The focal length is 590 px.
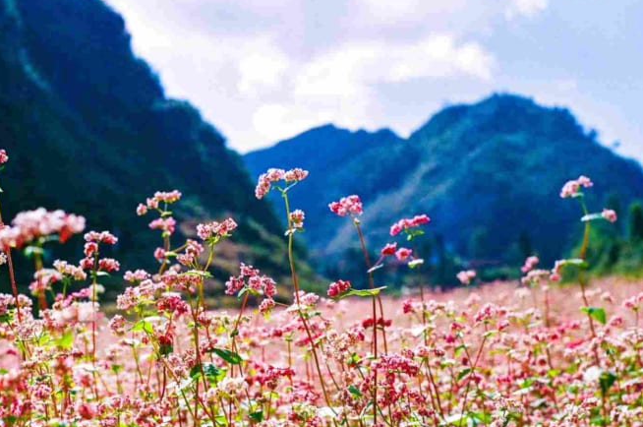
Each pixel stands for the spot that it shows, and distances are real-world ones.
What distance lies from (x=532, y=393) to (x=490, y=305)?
2.71 meters

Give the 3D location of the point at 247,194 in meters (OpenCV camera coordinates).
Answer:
(-7.83, -2.03, 61.96)

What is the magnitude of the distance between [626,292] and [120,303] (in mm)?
18868

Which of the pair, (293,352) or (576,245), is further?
(576,245)

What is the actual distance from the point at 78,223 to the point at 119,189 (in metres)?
43.4

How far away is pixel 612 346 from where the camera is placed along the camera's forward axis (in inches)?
198

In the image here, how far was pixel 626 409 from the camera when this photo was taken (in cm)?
465

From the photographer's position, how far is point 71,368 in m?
2.55

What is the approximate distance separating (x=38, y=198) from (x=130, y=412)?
3457 centimetres

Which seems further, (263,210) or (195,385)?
(263,210)

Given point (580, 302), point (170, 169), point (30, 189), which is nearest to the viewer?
point (580, 302)

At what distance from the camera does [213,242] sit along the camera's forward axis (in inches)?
138

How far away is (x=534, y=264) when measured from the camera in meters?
6.53

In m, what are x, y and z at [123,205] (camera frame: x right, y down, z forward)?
(-13.59, -0.58, 40.47)

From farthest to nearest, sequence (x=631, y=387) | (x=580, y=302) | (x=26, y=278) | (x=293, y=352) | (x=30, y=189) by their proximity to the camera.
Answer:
1. (x=30, y=189)
2. (x=26, y=278)
3. (x=580, y=302)
4. (x=293, y=352)
5. (x=631, y=387)

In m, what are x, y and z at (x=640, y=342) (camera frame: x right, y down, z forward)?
(2.91, 1.18, 5.30)

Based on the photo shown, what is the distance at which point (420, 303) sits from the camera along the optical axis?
516 cm

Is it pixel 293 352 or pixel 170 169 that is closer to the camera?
pixel 293 352

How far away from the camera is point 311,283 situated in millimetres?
43916

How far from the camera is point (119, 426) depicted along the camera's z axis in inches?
149

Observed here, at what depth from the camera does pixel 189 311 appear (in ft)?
13.1

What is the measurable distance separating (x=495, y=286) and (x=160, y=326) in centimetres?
2016

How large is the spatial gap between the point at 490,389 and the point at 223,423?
3.33 meters
